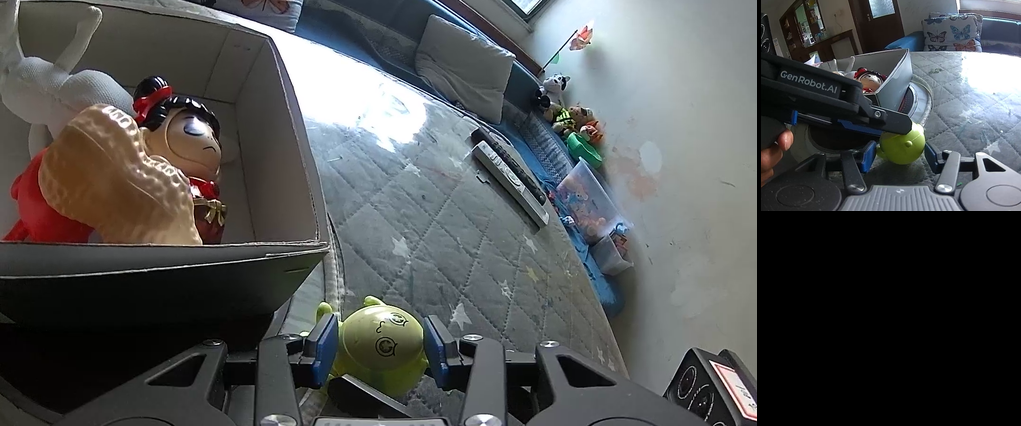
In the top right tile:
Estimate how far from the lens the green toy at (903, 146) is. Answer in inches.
5.0in.

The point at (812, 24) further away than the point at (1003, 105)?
Yes.

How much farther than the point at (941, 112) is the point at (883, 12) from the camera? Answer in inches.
77.6in.

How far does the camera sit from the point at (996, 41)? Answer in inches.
48.6in.

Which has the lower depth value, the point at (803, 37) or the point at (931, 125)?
The point at (931, 125).

